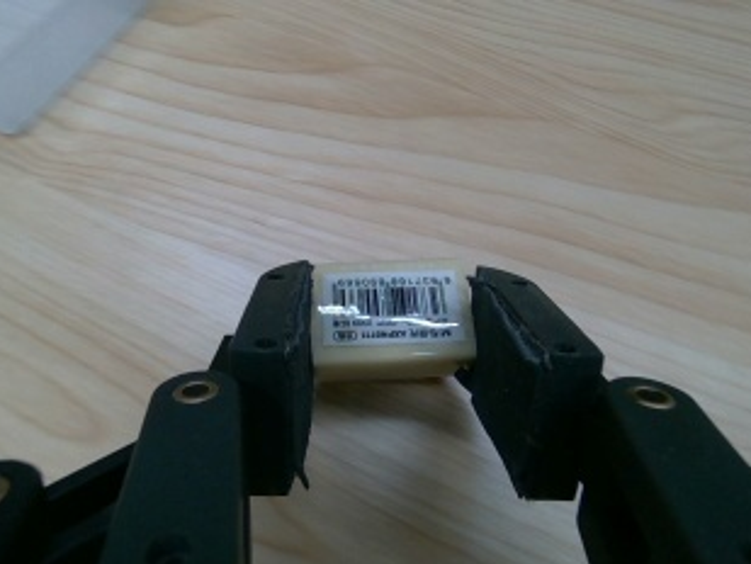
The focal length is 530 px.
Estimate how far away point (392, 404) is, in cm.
11.4
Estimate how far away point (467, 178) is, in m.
0.146
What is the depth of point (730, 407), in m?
0.118
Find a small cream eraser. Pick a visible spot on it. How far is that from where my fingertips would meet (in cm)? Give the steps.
Where the fingertips would meet: at (390, 322), depth ≈ 11.2 cm
Small cream eraser: at (392, 322), depth ≈ 9.4 cm
Ahead = object depth - fingertip depth = 9.4 - 11.2 = -1.8 cm
Right of the fingertips ≈ -0.1 cm
Down from the fingertips ≈ -0.1 cm
Straight-line distance = √(ahead² + right² + down²) = √((-1.8)² + (-0.1)² + (-0.1)²) = 1.8 cm
